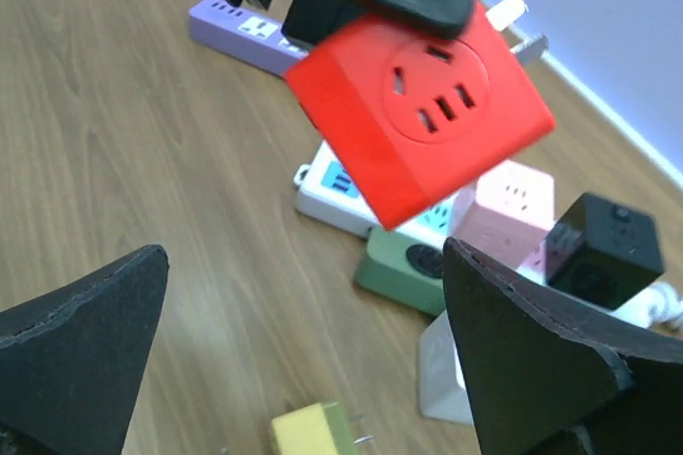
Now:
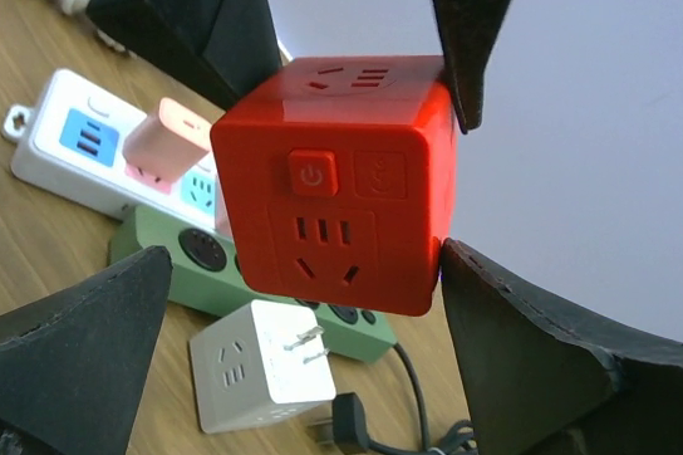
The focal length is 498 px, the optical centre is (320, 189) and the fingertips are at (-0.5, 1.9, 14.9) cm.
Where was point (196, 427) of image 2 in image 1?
[415, 408]
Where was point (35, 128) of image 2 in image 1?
[305, 177]
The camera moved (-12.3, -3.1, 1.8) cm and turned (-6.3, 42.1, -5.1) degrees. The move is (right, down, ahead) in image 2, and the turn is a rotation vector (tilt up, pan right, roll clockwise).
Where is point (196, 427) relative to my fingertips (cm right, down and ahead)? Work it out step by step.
In image 1: (415, 408)
Lens distortion: small
Corrected for the turn = (415, 408) rotated by (6.3, -42.1, 5.1) degrees = (0, 363)
Disparity in x = 0 - 196 = -196 px
Pixels from centre = 0 - 320 = -320 px
Depth = (focal length * move right - pixels from centre * move ahead) / disparity = (498 * (-12.3) - (-320) * 1.8) / (-196) = (-6125.4 - (-576)) / (-196) = -5549.4 / (-196) = 28.3 cm
Right of the camera: about -7.1 cm
Down from the camera: about 13.7 cm
From the fingertips = (right, down, depth) - fingertips = (-7.1, 13.7, 28.3) - (-0.5, 1.9, 14.9) = (-6.6, 11.8, 13.4) cm
Between the fingers? no
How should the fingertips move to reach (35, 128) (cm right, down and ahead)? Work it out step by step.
In image 1: (305, 177)
Lens distortion: small
Corrected for the turn = (305, 177) rotated by (6.3, -42.1, 5.1) degrees = (-156, 80)
Disparity in x = -156 - 35 = -191 px
Pixels from centre = -156 - 320 = -476 px
Depth = (focal length * move right - pixels from centre * move ahead) / disparity = (498 * (-12.3) - (-476) * 1.8) / (-191) = (-6125.4 - (-856.8)) / (-191) = -5268.6 / (-191) = 27.6 cm
Right of the camera = (x - centre x) * depth / focal length = (35 - 320) * 27.6 / 498 = -15.8 cm
Down from the camera = (y - centre y) * depth / focal length = (128 - 189) * 27.6 / 498 = -3.4 cm
From the fingertips = (right, down, depth) - fingertips = (-15.8, -3.4, 27.6) - (-0.5, 1.9, 14.9) = (-15.3, -5.3, 12.7) cm
Between the fingers? no
